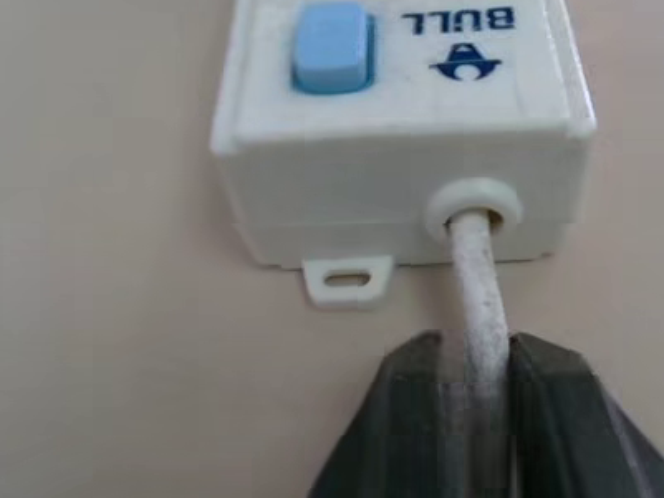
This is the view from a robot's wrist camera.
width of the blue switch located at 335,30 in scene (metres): 0.012
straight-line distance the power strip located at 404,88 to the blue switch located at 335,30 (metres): 0.016
